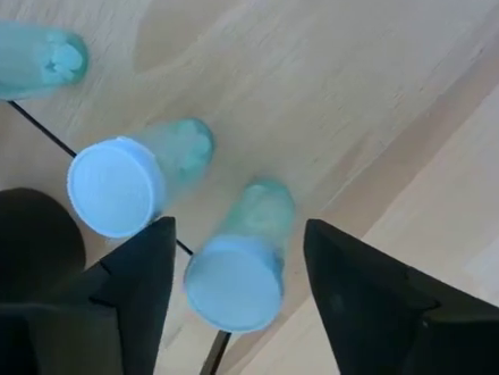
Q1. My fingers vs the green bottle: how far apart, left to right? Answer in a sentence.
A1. The lateral offset of the green bottle from the gripper fingertips is 4 mm left.

